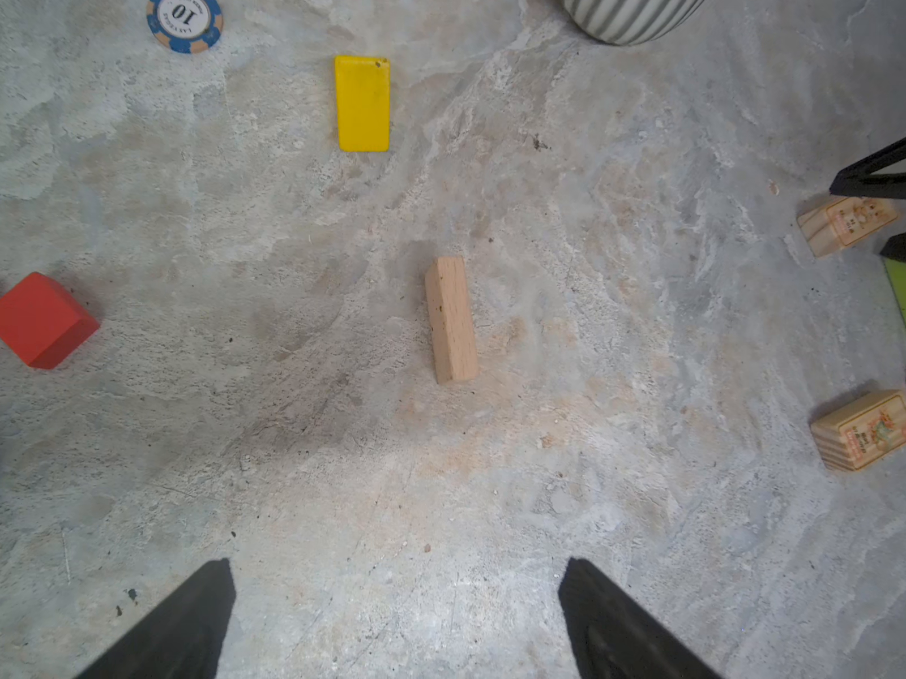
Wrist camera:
> From the camera's view, to catch the yellow block @ (361, 74) before it topples sideways into the red block @ (40, 321), put the support on its right or left side?
Left.
> From the camera's view, would pushing the plain tan block @ (444, 281) on its right side make it slide toward the red block @ (40, 321)?
Yes.
